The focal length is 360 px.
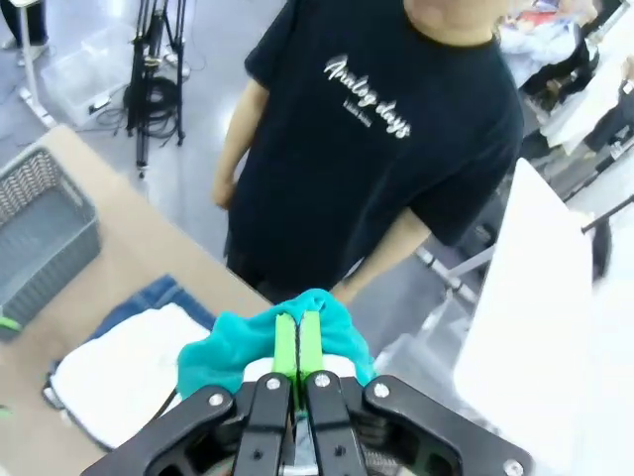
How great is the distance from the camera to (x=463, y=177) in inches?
18.87

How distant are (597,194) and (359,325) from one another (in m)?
1.951

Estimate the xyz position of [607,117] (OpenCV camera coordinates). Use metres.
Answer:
(1.940, -0.866, 1.717)

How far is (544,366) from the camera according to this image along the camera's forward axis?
3.022 ft

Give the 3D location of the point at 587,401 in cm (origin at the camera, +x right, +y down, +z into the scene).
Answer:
(130.3, 74.0, 126.2)

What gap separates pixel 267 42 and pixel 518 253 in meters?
1.023

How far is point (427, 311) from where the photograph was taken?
191.9 cm

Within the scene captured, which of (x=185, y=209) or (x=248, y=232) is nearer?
(x=248, y=232)

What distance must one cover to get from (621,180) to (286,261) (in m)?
2.581

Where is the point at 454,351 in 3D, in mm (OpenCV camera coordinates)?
(752, 572, 1827)

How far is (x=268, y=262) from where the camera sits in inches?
31.37

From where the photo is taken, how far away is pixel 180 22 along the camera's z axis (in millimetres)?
1201

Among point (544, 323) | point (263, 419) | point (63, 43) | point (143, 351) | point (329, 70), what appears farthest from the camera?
point (63, 43)

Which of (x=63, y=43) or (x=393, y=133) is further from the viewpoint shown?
(x=63, y=43)

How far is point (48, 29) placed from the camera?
5.989 feet

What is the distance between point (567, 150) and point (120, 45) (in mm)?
3103

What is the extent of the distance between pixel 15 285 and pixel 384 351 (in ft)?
4.977

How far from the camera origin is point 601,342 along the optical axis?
4.705 feet

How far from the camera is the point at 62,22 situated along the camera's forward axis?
1913 mm

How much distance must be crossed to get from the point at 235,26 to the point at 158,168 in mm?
1605

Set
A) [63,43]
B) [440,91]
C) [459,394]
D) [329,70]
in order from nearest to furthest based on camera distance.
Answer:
1. [440,91]
2. [329,70]
3. [459,394]
4. [63,43]

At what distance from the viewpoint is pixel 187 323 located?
0.572 meters

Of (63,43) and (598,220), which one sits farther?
(63,43)
